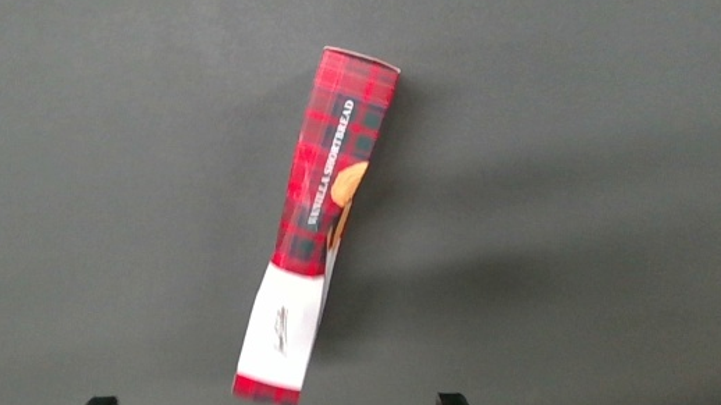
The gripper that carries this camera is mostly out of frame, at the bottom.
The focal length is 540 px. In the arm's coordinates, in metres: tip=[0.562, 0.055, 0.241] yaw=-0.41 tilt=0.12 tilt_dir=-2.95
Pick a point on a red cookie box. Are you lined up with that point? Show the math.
Red cookie box: pixel (320, 219)
Where the gripper would land: (315, 260)
Offset right in the image ≈ 0.003 m
Offset up in the image ≈ 0.025 m
Image right, in the arm's axes = (cos(yaw), sin(yaw)) = (cos(-0.41), sin(-0.41)) = (0.917, -0.399)
Image up, in the arm's axes = (-sin(yaw), cos(yaw)) = (0.399, 0.917)
Move = offset right × image right + offset up × image up = 0.003 × (0.917, -0.399) + 0.025 × (0.399, 0.917) = (0.013, 0.022) m
New position = tip + move = (0.562, 0.055) + (0.013, 0.022) = (0.575, 0.077) m
Distance to move = √(0.013² + 0.022²) = 0.026 m
Lined up (within 0.02 m)? 0.026 ≥ 0.02, so no
